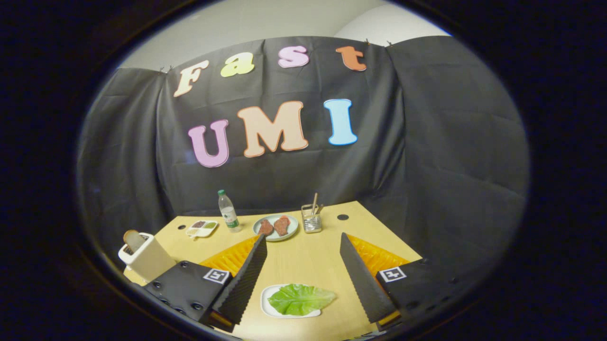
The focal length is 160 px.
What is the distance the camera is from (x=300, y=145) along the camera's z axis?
87.5cm

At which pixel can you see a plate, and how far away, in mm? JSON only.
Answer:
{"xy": [275, 228], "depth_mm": 653}

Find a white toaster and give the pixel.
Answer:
(146, 255)

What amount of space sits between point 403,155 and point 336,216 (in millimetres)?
656

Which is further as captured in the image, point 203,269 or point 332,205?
point 332,205

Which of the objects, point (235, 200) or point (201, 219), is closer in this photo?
point (201, 219)

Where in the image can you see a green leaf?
(300, 299)

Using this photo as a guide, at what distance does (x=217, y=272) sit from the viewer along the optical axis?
0.206 ft

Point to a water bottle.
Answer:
[228,210]

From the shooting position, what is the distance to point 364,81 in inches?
31.67

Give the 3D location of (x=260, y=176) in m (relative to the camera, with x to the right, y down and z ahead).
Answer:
(-0.287, 0.001, 0.906)

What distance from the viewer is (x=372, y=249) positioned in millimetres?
106

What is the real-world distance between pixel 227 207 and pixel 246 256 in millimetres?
610

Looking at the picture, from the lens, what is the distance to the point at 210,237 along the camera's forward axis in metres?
0.582

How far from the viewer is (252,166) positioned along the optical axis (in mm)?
883

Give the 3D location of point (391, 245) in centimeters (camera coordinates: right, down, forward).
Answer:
(31.5, 29.4, 46.9)

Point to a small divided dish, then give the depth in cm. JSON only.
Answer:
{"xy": [201, 228], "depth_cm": 62.7}

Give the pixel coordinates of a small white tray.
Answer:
(266, 308)

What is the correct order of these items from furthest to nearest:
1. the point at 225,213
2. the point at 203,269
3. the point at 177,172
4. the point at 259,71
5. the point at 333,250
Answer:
the point at 177,172, the point at 259,71, the point at 225,213, the point at 333,250, the point at 203,269

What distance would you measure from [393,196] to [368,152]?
40.8cm

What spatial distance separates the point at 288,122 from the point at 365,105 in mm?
510

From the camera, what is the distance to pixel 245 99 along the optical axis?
2.509ft

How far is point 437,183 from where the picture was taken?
665 millimetres
